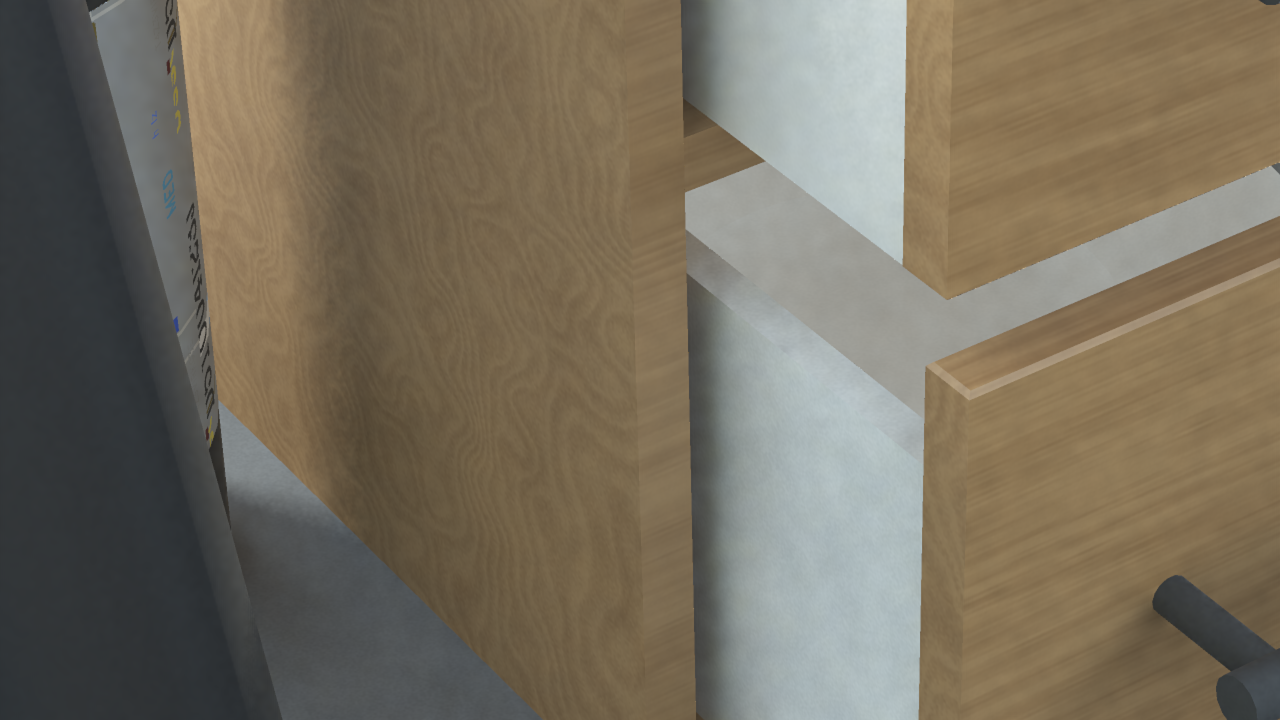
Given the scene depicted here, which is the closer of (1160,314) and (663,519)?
(1160,314)

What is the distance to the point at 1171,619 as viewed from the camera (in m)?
0.732

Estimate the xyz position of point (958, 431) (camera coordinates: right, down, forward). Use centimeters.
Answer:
(5.3, 1.2, 68.7)

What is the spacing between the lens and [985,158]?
2.180 feet

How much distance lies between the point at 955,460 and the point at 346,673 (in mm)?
196

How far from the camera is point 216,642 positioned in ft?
1.441

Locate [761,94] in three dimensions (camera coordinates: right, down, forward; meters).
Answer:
(0.021, -0.045, 0.708)

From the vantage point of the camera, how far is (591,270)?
2.438 ft

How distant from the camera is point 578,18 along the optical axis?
0.714 m

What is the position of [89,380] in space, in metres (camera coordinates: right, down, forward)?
(-0.055, 0.002, 0.410)

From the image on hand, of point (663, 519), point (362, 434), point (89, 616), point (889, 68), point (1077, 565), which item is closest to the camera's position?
point (89, 616)

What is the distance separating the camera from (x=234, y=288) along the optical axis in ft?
2.928

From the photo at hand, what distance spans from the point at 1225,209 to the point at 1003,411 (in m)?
0.247

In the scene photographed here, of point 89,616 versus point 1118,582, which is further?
point 1118,582

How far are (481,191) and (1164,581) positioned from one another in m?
0.146

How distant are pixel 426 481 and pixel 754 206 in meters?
0.142

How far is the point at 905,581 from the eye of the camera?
72.4 cm

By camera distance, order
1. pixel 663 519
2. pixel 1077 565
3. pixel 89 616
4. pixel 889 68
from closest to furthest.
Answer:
pixel 89 616
pixel 889 68
pixel 1077 565
pixel 663 519

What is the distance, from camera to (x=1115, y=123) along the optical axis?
678 mm

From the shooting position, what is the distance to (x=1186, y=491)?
726mm

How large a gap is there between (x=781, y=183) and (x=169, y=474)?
1.758 feet

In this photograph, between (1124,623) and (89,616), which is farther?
(1124,623)

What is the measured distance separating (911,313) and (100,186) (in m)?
0.518
